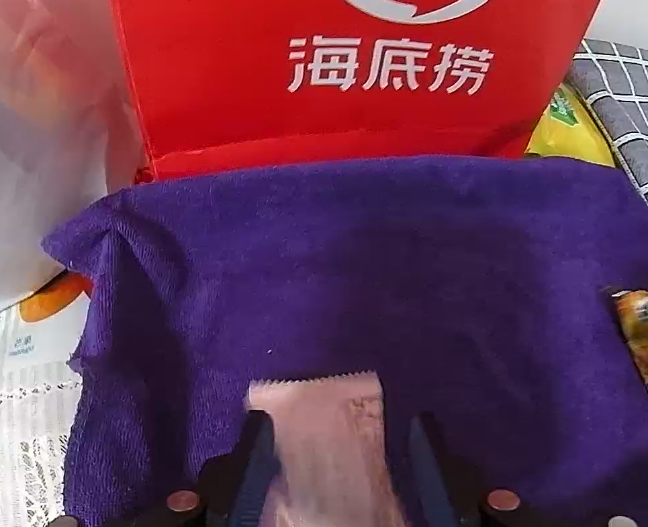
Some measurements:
Distance (the spot at (220, 79), the pink packet near (329, 463)) (cm)	16
the spot at (99, 421) or the pink packet near (329, 463) farther away	pink packet near (329, 463)
distance the spot at (74, 396) to the spot at (520, 234) (cm)	25
further back: the spot at (520, 234) or the spot at (74, 396)	spot at (520, 234)
distance camera to the spot at (305, 100) (cm)	18
the spot at (220, 79) depth (cm)	16
